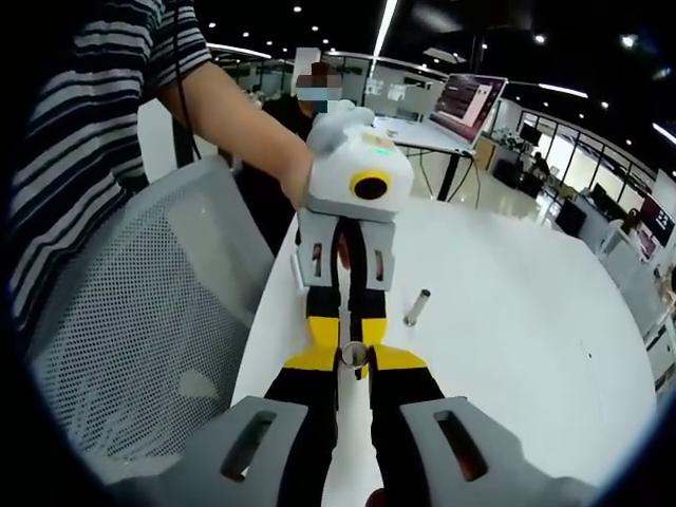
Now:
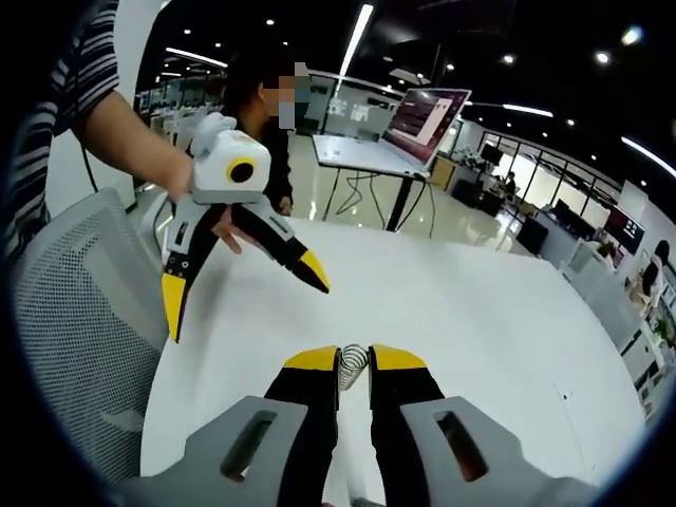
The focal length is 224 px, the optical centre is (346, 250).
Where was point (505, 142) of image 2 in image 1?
[543, 122]
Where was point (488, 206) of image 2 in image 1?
[528, 187]
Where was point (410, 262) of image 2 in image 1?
[462, 228]
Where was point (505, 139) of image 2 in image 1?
[543, 119]
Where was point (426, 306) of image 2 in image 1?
[478, 263]
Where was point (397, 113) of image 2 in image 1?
[442, 96]
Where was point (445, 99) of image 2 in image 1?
[485, 86]
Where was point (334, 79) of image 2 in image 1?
[368, 60]
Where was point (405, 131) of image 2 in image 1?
[451, 113]
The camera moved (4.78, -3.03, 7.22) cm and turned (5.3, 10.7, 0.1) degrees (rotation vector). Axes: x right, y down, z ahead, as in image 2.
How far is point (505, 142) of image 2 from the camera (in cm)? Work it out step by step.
Match in image 1: (543, 122)
Lens distortion: too large to triangulate
Estimated depth: about 420.8 cm
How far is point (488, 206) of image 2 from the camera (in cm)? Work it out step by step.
Match in image 1: (528, 187)
Lens distortion: too large to triangulate
Estimated depth: about 405.6 cm
